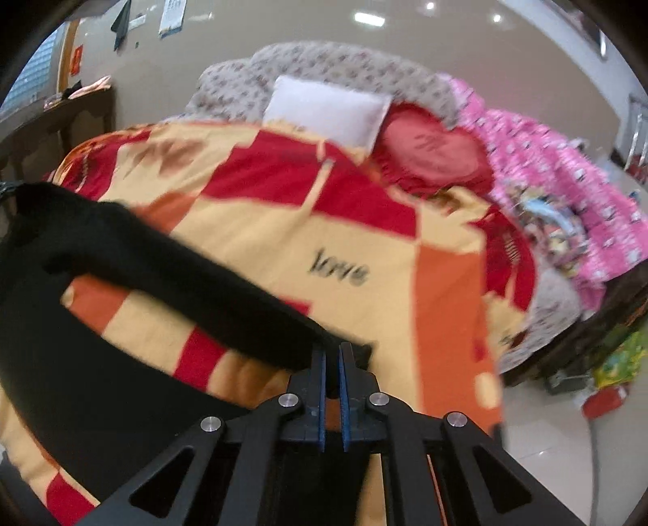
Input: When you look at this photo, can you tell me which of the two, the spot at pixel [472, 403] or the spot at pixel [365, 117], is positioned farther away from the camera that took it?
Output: The spot at pixel [365, 117].
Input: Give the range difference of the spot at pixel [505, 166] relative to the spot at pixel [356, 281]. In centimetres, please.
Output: ~48.2 cm.
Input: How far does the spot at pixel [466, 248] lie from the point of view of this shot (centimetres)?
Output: ~27.2 cm.
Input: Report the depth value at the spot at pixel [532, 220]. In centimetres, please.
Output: ~49.9 cm.
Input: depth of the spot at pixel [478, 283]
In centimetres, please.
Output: ~24.5 cm.
